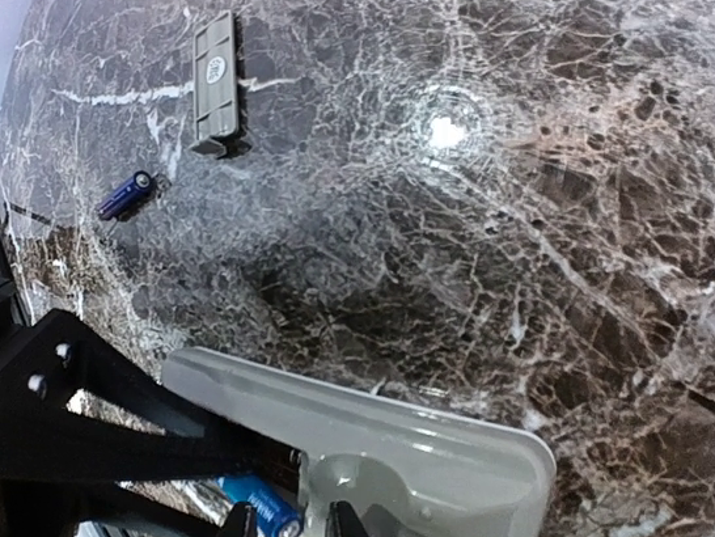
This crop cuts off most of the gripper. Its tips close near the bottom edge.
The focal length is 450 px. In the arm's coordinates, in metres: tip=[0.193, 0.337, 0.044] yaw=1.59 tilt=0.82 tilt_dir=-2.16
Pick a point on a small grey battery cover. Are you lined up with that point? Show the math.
Small grey battery cover: pixel (215, 102)
Going straight down, the gripper lands at: (330, 500)
Gap right in the picture ≈ -0.064 m
Gap up in the picture ≈ 0.122 m
Picture right, in the arm's axes = (cos(yaw), sin(yaw)) = (cos(1.59), sin(1.59)) = (-0.019, 1.000)
Picture up, in the arm's axes = (-sin(yaw), cos(yaw)) = (-1.000, -0.019)
Move = gap right × picture right + gap up × picture up = -0.064 × (-0.019, 1.000) + 0.122 × (-1.000, -0.019) = (-0.121, -0.066) m
Target = tip + move = (0.193, 0.337) + (-0.121, -0.066) = (0.072, 0.271) m
Distance to move = √((-0.121)² + (-0.066)²) = 0.138 m
Lined up (within 0.02 m)? 0.138 ≥ 0.02, so no
